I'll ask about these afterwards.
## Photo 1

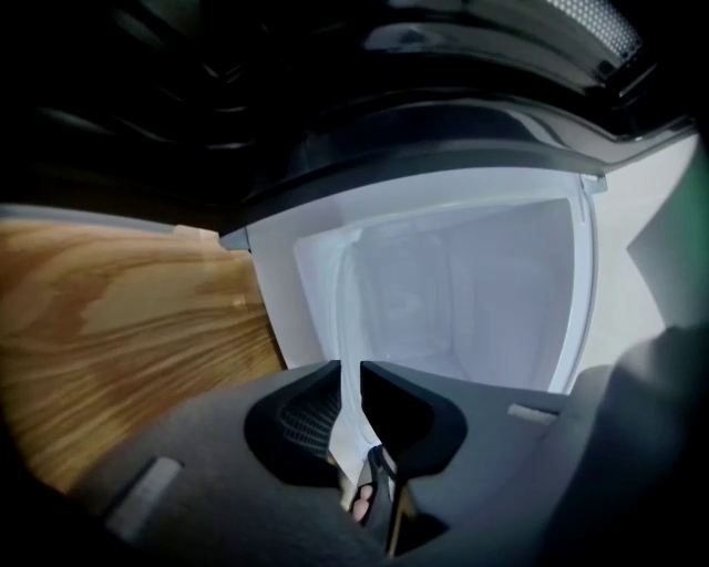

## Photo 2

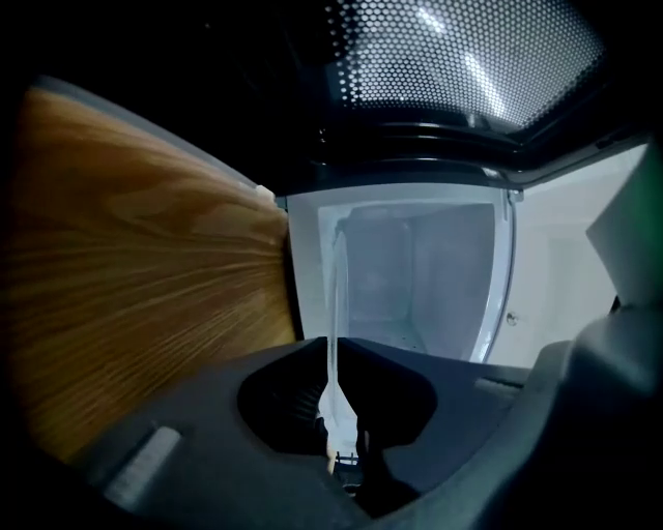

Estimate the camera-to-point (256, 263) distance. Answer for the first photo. approx. 8.9 centimetres
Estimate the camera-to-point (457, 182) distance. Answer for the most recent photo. approx. 10.6 centimetres
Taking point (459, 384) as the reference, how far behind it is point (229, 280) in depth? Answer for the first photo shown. approx. 2.7 centimetres
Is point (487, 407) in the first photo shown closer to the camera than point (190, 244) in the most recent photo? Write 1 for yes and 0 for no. 1
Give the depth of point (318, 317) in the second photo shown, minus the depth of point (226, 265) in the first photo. 7.3 centimetres
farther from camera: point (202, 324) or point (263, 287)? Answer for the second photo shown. point (263, 287)
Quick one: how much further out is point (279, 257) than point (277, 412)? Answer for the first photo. approx. 3.5 centimetres
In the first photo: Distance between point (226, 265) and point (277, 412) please approx. 8.6 centimetres
